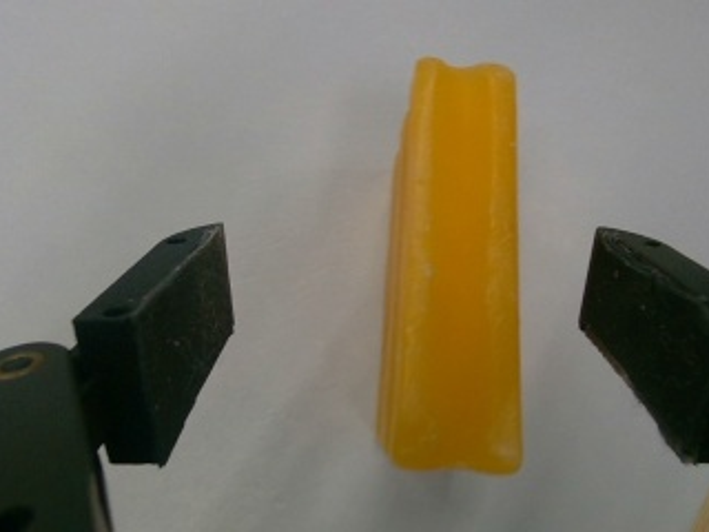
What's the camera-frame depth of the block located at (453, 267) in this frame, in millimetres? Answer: approximately 124 millimetres
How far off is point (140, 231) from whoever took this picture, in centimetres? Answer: approximately 19.2 centimetres
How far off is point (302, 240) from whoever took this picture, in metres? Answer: approximately 0.193 metres
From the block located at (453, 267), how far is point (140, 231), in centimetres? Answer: approximately 13.0 centimetres
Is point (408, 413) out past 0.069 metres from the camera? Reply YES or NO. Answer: YES
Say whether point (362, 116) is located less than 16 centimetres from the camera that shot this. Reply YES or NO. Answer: NO
